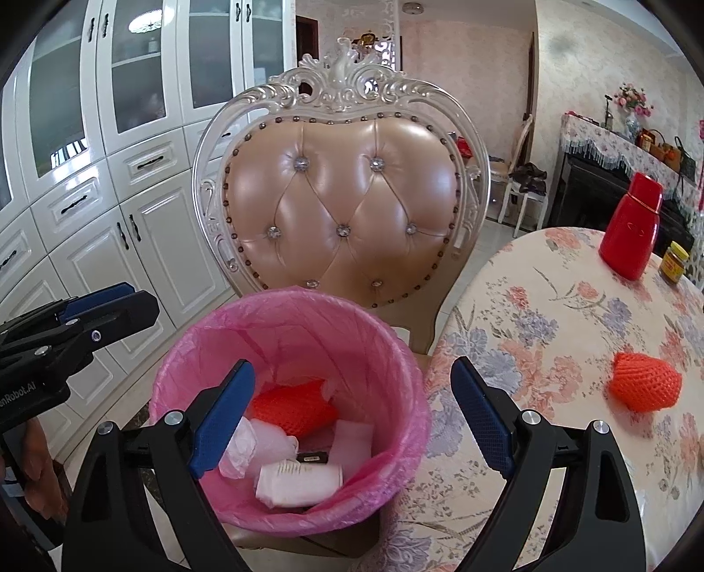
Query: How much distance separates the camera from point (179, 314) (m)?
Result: about 1.18 metres
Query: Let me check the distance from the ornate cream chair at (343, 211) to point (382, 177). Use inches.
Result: about 3 inches
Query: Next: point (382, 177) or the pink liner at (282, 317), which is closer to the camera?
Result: the pink liner at (282, 317)
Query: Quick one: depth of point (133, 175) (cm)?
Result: about 75 centimetres
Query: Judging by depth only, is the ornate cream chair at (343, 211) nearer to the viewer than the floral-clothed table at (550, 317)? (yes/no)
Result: no
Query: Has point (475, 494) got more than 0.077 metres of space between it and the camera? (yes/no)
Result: yes
